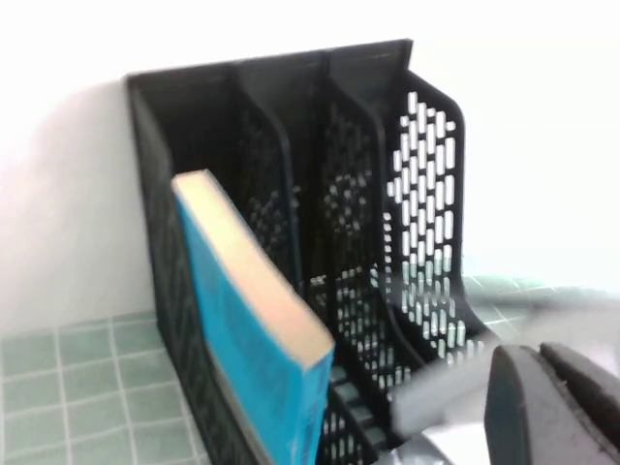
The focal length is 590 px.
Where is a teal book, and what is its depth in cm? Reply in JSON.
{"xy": [269, 344], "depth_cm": 30.4}
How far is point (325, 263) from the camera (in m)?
0.58
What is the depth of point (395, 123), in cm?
55.0
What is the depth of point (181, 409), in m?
0.54
